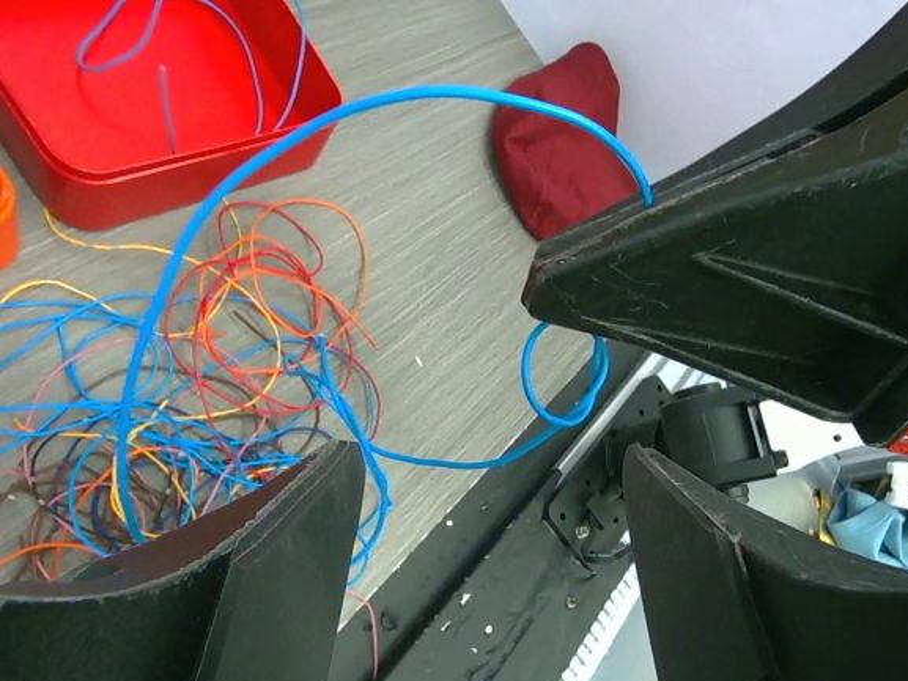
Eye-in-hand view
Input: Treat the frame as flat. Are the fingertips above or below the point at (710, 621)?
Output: Above.
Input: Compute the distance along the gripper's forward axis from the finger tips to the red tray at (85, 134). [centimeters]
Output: Roughly 27.0 centimeters.
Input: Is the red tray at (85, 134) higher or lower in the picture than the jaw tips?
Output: Higher.
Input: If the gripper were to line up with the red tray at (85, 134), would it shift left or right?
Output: Left.
